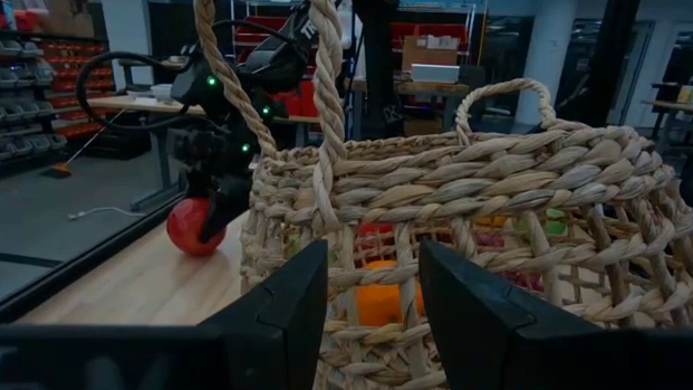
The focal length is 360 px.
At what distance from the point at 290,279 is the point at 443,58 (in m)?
2.525

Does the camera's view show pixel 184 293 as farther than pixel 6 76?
No

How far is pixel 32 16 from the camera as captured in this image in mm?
3409

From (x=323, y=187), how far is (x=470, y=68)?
239.6 cm

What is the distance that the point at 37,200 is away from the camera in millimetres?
2783

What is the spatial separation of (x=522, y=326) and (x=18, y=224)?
3232mm

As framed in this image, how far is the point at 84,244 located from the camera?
2.194 meters

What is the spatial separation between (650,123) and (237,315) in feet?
19.307

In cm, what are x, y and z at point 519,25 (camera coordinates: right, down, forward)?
(203.4, -199.5, 422.3)

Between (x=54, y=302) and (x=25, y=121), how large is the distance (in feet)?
13.812

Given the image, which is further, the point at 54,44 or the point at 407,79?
the point at 54,44

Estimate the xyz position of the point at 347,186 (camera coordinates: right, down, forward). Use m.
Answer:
(0.000, -0.004, 0.157)

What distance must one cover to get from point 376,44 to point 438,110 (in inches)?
81.25

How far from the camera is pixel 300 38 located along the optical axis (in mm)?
503

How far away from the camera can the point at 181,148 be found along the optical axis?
44.5 cm

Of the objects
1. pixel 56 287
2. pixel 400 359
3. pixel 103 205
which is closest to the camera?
pixel 400 359

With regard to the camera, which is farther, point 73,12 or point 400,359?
point 73,12

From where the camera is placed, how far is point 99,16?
3662 mm

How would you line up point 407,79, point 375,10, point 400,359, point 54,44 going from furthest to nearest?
point 54,44 → point 407,79 → point 375,10 → point 400,359

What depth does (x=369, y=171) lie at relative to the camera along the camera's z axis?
6.24 inches

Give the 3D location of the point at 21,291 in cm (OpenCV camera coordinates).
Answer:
(-35.4, 10.4, 38.9)

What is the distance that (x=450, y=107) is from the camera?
2307 mm

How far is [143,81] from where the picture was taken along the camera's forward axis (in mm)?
3618
